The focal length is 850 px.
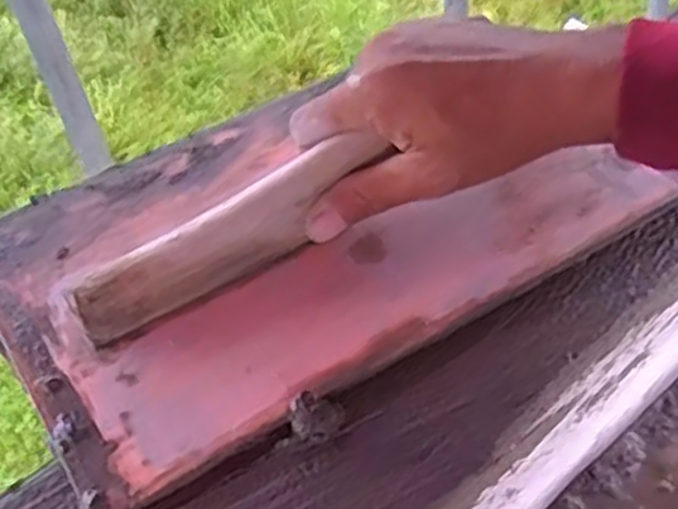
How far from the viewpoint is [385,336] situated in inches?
14.94

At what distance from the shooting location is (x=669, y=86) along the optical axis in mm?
339

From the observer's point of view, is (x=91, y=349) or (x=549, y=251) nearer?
(x=91, y=349)

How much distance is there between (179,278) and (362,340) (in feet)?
0.28

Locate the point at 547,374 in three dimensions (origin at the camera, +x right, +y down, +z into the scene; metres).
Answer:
(0.094, 0.054, 0.390)

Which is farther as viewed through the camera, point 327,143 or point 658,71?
point 327,143

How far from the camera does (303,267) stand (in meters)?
0.40

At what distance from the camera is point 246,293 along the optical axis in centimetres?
39.4

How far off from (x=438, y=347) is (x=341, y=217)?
74mm

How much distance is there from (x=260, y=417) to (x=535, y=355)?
130mm

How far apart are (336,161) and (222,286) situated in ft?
0.26

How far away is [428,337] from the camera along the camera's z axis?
0.38 metres

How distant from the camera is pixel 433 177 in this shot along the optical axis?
37.7 centimetres

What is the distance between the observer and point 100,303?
1.183 ft

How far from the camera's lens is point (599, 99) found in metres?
0.35

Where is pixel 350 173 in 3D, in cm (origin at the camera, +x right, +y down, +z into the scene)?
(0.5, -3.7, 39.1)

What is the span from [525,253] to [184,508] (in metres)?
0.20

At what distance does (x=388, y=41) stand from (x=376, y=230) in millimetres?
93

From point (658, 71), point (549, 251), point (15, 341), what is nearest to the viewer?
point (658, 71)

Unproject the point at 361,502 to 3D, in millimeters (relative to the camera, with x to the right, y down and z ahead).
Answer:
(9, 100, 351)

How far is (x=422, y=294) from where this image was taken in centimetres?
40.0

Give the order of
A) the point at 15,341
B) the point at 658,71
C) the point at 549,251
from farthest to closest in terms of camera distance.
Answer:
the point at 549,251, the point at 15,341, the point at 658,71

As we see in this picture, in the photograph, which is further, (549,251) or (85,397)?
(549,251)
